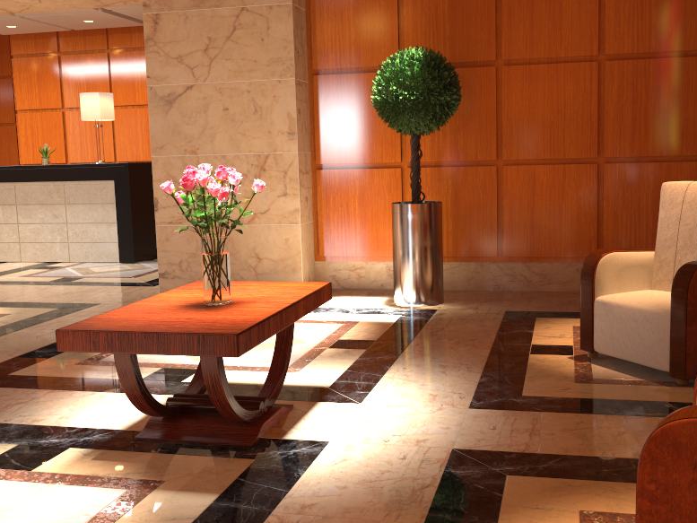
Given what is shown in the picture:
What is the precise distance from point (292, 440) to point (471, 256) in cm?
366

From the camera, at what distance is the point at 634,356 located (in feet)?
13.2

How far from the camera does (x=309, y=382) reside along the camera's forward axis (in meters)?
4.10

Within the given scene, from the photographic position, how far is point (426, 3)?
644 cm

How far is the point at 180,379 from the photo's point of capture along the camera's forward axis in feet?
14.0

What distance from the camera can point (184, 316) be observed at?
125 inches

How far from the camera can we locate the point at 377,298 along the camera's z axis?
21.2 ft

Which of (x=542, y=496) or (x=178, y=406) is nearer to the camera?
(x=542, y=496)

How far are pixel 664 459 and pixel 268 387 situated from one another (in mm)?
2241

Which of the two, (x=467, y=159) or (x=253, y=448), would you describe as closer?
(x=253, y=448)

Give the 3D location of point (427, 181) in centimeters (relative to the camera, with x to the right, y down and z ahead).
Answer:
(66, -67, 664)

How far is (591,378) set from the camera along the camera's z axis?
3979mm

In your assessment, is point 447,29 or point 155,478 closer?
point 155,478

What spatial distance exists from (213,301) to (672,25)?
176 inches

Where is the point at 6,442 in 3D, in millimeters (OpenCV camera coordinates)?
(-1417, 752, 3381)

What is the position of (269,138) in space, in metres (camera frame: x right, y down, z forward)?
(-0.65, -1.02, 6.62)

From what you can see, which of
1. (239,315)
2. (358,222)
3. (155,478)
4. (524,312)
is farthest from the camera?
(358,222)

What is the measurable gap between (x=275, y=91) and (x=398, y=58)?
119 centimetres

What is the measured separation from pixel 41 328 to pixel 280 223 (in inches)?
79.7

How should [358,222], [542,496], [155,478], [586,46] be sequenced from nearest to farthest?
1. [542,496]
2. [155,478]
3. [586,46]
4. [358,222]

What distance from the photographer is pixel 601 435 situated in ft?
10.4

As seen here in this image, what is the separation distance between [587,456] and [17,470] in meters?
2.15

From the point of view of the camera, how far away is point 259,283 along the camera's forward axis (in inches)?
156
